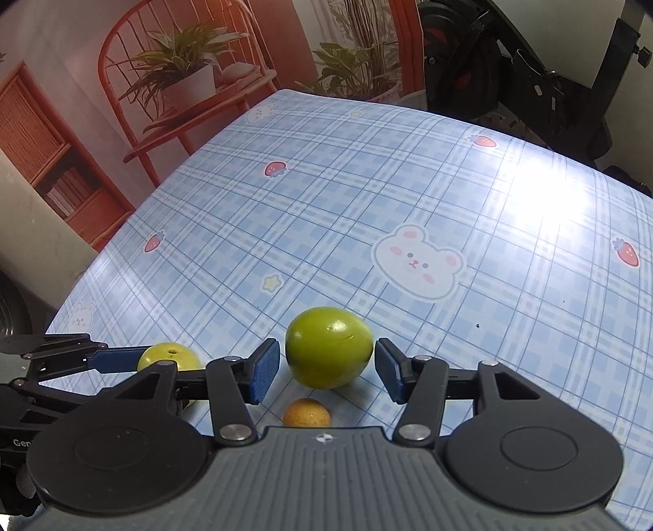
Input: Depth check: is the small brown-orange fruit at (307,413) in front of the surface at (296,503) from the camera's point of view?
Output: No
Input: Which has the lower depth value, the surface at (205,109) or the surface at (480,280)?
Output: surface at (480,280)
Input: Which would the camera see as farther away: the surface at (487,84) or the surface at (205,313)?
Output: surface at (487,84)
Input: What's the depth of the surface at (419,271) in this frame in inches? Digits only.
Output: 8.1
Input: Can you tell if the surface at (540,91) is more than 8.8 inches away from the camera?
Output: Yes
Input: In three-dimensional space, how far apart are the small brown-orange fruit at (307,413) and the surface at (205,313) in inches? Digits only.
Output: 5.2
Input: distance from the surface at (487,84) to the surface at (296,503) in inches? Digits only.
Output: 43.7
